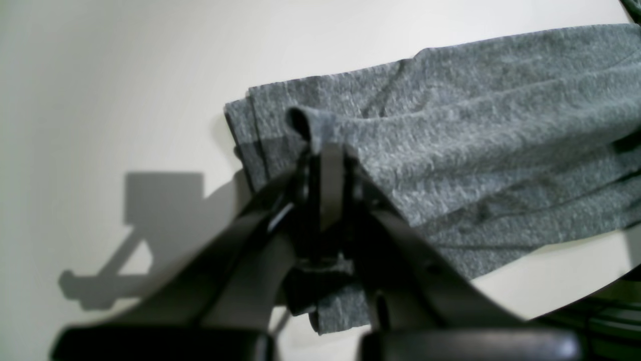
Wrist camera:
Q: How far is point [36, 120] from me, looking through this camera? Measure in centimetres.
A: approx. 16.9 cm
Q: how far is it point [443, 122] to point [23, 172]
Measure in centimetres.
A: approx. 26.8 cm
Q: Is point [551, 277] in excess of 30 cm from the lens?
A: no
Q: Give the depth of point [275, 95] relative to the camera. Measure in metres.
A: approx. 0.178 m
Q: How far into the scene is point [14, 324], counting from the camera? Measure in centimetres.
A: approx. 14.8 cm
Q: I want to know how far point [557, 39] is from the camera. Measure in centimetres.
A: approx. 22.4 cm
